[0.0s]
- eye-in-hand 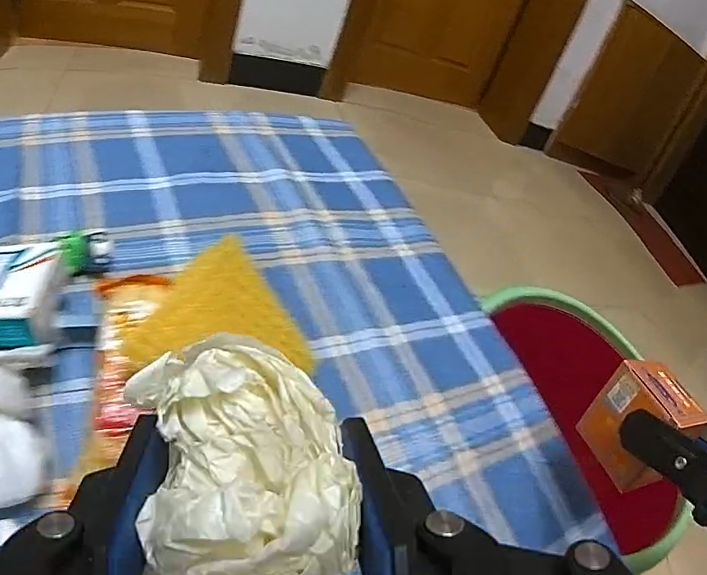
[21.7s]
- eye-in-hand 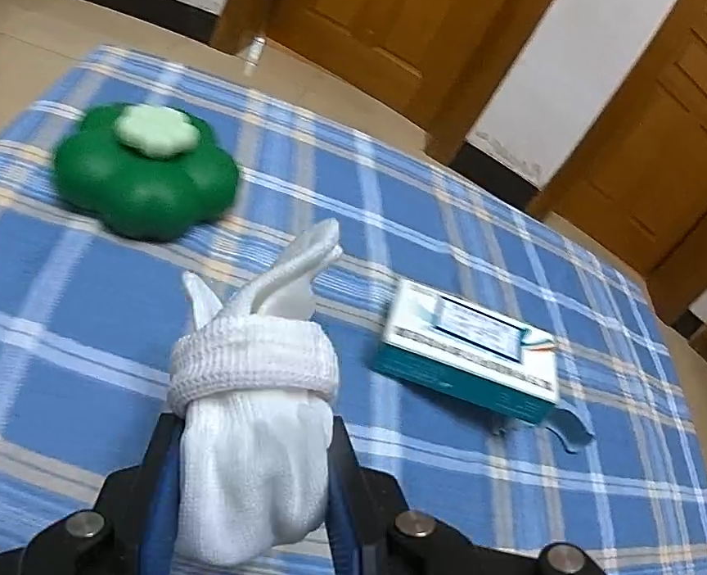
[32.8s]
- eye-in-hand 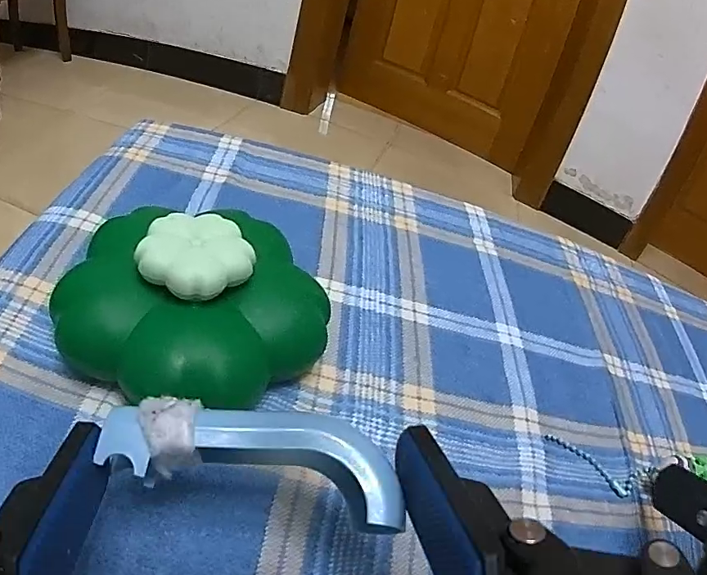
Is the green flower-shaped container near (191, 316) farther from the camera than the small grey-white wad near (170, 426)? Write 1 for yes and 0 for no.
1
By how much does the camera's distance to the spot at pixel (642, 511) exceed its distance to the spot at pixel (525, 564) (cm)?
10.0 cm
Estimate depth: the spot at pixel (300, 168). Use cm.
28.3 cm
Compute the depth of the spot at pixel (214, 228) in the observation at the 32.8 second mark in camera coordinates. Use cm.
16.1 cm
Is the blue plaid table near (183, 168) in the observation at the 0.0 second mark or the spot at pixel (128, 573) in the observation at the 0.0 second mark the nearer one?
the spot at pixel (128, 573) in the observation at the 0.0 second mark
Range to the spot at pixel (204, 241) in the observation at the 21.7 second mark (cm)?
23.4 cm
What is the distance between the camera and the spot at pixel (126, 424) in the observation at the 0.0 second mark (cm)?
17.2 cm
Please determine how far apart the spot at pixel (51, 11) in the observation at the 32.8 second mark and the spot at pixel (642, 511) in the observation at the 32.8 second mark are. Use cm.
238.3 cm
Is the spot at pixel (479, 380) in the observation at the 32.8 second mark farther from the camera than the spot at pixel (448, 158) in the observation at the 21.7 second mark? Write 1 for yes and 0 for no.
0
